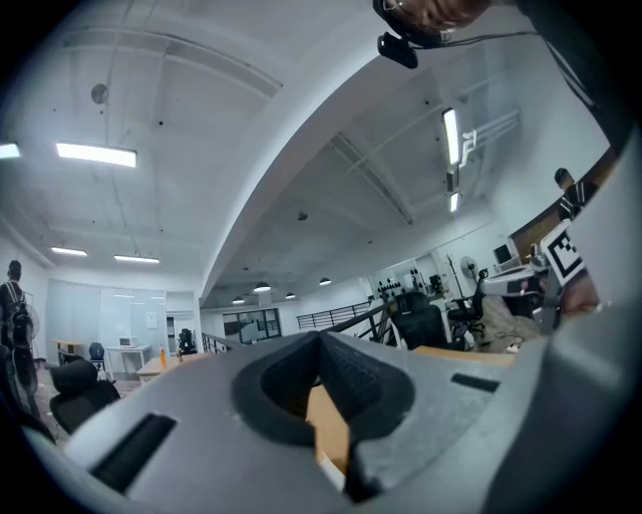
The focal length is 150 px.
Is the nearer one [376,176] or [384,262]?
[376,176]

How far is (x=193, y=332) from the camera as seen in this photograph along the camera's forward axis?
4248mm

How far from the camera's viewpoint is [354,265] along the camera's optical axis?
6215mm

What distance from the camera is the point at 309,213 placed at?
3763 millimetres

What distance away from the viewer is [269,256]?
5.346m

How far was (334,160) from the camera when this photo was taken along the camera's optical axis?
2.457 metres

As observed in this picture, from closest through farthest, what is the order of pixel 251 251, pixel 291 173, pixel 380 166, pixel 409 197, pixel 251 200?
pixel 291 173
pixel 251 200
pixel 380 166
pixel 409 197
pixel 251 251

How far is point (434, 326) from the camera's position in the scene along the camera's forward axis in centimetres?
100.8

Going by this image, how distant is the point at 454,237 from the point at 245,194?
627.4 cm

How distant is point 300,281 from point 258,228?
4.005 meters

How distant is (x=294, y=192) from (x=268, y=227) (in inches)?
52.44

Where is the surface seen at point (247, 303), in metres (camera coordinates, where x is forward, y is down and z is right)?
(6.115, 2.085, -3.178)

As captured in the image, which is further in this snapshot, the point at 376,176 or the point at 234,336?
the point at 234,336

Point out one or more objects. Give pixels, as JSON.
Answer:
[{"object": "table", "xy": [328, 421]}]

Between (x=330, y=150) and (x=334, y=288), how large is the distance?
5.453 meters

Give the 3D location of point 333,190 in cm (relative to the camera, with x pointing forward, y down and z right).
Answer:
(319.8, -147.0, 30.6)

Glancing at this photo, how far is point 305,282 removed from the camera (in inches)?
280.23

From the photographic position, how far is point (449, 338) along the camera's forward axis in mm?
1509
